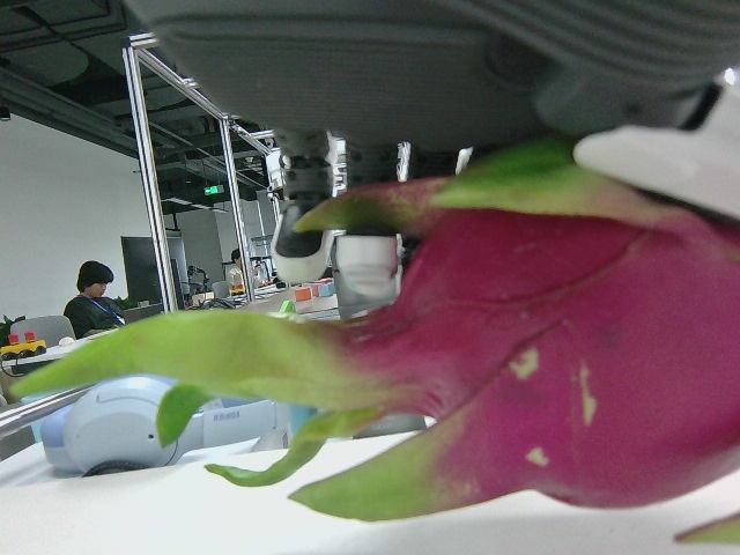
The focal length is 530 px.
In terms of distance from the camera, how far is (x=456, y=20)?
0.234 ft

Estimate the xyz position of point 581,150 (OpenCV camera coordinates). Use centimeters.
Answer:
(3.2, -1.9, 8.2)

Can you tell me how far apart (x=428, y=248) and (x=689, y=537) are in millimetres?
139

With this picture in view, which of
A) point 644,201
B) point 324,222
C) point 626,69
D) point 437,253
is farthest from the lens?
point 324,222

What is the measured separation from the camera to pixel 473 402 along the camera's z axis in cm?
10.6

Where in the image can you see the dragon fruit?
(555, 370)

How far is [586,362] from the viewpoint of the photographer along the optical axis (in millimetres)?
96

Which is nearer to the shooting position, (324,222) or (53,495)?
(324,222)

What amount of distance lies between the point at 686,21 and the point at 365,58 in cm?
4.0

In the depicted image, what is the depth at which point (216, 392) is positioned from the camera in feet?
0.395

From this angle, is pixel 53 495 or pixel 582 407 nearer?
pixel 582 407

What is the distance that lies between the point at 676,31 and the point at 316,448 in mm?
141

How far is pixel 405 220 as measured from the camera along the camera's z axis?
117mm

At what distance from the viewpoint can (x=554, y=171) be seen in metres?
0.090

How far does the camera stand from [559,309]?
0.098m

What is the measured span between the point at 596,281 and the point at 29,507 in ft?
1.349

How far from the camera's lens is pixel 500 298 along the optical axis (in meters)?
0.102

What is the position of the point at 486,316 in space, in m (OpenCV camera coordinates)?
(0.022, 0.008, 0.103)
